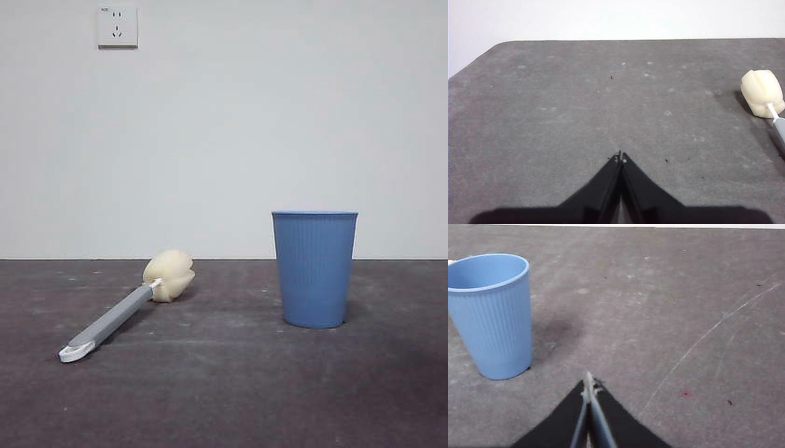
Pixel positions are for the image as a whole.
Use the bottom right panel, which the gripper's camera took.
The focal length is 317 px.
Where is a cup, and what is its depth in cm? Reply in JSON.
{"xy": [489, 316], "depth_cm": 26.9}
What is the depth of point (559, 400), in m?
0.291
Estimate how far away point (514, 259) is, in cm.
30.7
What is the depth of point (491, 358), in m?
0.300
